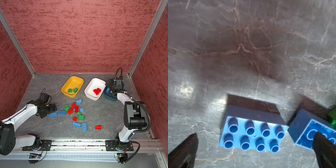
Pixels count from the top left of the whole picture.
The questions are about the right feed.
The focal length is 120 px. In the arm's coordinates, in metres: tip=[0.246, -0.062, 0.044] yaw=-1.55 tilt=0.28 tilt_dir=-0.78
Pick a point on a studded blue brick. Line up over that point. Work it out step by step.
Studded blue brick: at (253, 131)
Where the gripper would land: (250, 124)
Gap right in the picture ≈ 0.002 m
Gap up in the picture ≈ -0.006 m
Picture right, in the arm's axes = (cos(yaw), sin(yaw)) = (cos(-1.55), sin(-1.55)) = (0.021, -1.000)
Picture up, in the arm's axes = (-sin(yaw), cos(yaw)) = (1.000, 0.021)
Move = gap right * picture right + gap up * picture up = 0.002 * (0.021, -1.000) + (-0.006) * (1.000, 0.021) = (-0.006, -0.002) m
Target = tip + move = (0.246, -0.062) + (-0.006, -0.002) = (0.240, -0.064) m
Length of the move = sqrt((-0.006)^2 + (-0.002)^2) = 0.006 m
Lined up to begin with (within 0.02 m)? 0.006 < 0.02, so yes
